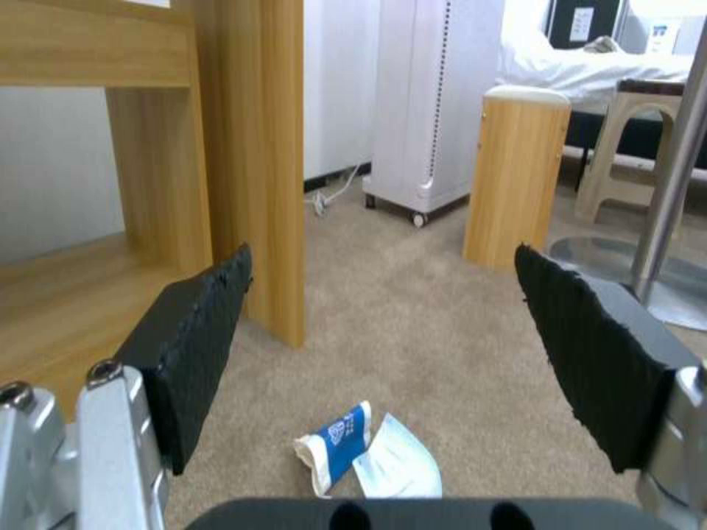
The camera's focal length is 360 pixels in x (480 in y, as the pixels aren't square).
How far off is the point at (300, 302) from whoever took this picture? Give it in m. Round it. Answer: 0.75 meters
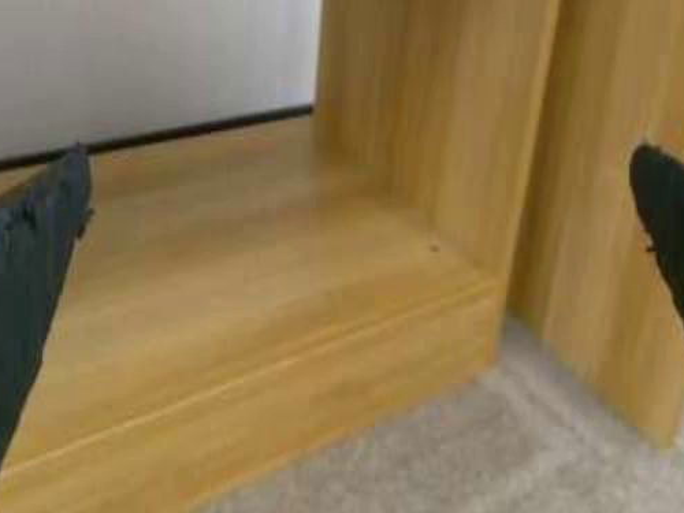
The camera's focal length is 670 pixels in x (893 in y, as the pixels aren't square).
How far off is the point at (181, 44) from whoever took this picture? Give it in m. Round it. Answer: 0.97 meters
